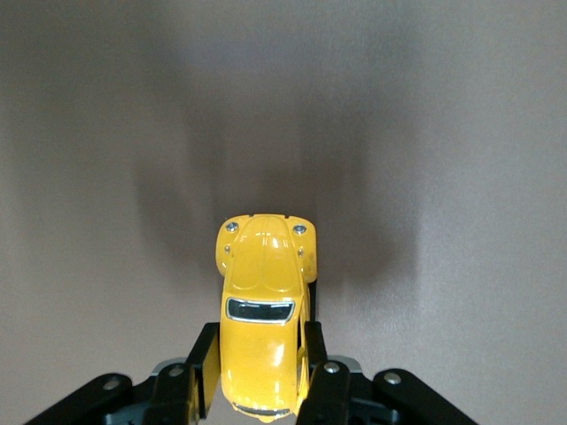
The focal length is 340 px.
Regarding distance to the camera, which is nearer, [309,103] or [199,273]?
[309,103]

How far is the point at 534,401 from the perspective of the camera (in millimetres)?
163

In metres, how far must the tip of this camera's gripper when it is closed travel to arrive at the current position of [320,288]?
0.037

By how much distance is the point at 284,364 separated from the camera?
14.1cm

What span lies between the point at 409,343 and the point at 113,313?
0.533ft

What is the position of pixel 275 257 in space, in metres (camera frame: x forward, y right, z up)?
(0.149, -0.005, -0.019)

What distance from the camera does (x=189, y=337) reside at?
19.0 cm

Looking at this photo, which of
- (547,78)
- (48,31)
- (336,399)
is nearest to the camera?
(336,399)

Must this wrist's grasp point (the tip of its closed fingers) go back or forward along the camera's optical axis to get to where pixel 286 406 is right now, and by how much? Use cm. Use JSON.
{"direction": "back", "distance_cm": 2.1}

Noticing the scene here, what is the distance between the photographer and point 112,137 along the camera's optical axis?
179mm

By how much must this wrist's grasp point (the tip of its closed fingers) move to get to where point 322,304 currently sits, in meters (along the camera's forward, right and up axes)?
(0.009, 0.030, 0.014)

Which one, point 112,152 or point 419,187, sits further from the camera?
point 112,152

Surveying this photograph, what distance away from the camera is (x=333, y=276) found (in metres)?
0.170

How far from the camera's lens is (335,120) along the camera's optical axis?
0.519 feet

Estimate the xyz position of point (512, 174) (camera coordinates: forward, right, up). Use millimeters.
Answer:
(149, 99, 17)

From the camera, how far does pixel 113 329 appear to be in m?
0.197

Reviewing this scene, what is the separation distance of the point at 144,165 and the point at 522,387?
21.6cm

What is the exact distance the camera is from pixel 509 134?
0.147m

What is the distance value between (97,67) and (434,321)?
211 mm

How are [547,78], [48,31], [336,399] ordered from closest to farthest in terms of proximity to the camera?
1. [336,399]
2. [547,78]
3. [48,31]

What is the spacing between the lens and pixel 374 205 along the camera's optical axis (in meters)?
0.161

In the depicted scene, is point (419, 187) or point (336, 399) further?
point (419, 187)

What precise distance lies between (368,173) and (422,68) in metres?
0.051

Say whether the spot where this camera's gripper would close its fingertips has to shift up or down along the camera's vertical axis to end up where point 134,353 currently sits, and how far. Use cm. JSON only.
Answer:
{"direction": "down", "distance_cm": 2.1}

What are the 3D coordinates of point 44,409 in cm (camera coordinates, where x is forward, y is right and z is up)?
(21.5, -15.2, -12.4)

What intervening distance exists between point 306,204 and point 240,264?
43 mm
